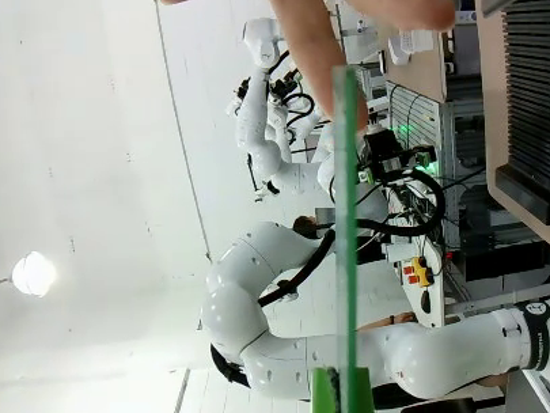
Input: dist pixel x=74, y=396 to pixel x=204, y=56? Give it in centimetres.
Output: Roughly 338 cm in a straight line.
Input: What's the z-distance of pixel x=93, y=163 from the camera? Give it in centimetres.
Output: Depth: 499 cm.
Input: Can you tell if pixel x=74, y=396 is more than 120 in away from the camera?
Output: yes
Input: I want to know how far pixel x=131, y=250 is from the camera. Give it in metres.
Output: I'd estimate 5.40 m.
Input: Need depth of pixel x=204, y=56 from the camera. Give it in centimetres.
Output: Somewhere near 461 cm.
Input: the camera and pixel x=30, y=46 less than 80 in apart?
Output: no
